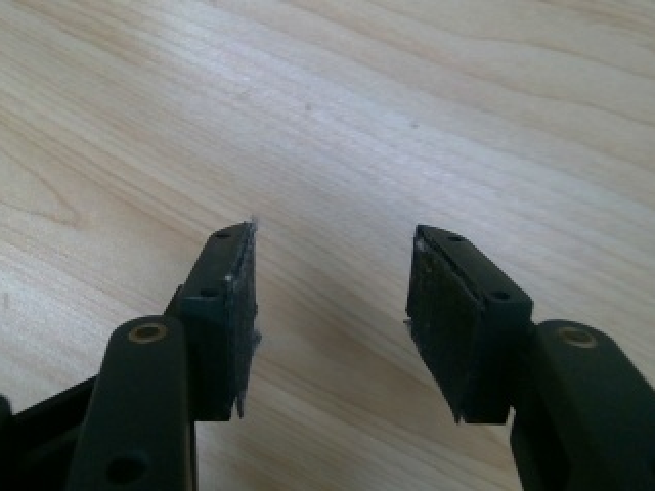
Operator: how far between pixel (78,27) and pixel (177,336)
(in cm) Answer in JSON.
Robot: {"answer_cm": 11.4}
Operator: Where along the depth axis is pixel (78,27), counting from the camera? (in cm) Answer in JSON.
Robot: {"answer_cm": 13.0}
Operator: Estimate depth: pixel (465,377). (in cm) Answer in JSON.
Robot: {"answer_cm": 7.9}
